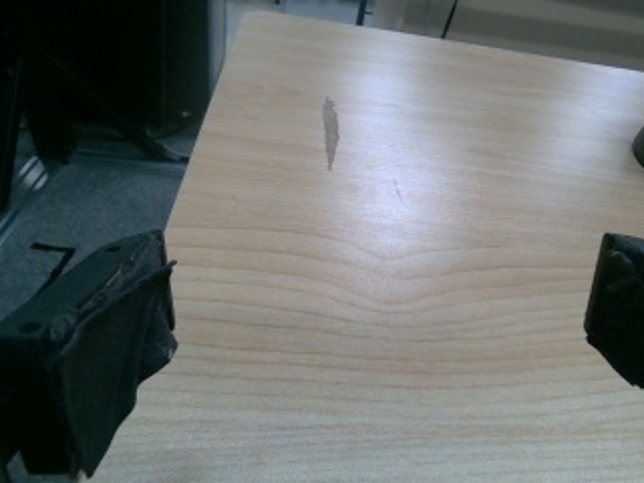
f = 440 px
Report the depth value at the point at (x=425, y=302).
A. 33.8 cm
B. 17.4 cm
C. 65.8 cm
B
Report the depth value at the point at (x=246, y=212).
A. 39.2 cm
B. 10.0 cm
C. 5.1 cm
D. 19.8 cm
D
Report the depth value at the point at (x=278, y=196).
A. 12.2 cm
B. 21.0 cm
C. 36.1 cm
B
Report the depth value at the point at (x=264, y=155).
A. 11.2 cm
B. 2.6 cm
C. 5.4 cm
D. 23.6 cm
D
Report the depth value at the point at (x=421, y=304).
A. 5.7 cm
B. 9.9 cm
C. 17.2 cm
C
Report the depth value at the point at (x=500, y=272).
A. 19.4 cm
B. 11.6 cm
A
